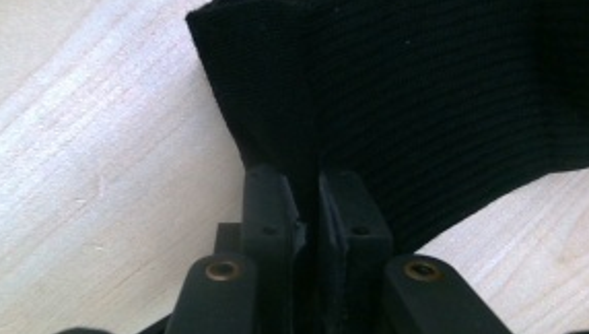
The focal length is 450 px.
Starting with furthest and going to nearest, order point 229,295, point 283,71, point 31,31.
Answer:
point 31,31
point 283,71
point 229,295

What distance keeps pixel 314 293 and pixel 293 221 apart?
18mm

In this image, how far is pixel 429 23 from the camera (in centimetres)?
10.1

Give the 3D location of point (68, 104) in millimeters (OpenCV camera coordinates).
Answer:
(-66, -18, 125)

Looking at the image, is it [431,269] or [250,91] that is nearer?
[431,269]

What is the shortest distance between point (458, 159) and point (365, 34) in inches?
1.41

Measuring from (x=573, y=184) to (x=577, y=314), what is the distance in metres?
0.048

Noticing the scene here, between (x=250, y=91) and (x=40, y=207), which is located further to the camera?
(x=40, y=207)

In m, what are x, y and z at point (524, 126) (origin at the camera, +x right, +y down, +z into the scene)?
(0.055, -0.010, 0.113)

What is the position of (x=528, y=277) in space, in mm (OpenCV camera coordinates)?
(82, 39, 164)

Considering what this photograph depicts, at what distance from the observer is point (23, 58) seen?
0.122m

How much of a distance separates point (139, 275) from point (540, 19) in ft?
0.418

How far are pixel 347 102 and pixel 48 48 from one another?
8.8 centimetres

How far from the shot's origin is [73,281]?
12.9 cm

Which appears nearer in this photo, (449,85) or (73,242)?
(449,85)

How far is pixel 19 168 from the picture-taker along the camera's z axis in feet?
0.405

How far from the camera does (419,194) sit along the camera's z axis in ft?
0.341

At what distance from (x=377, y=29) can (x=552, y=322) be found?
133 millimetres

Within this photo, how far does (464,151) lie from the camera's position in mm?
106

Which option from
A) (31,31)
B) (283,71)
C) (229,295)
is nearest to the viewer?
(229,295)

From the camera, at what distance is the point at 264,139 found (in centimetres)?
9.7

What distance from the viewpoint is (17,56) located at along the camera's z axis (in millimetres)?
121

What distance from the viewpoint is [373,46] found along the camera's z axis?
98 mm
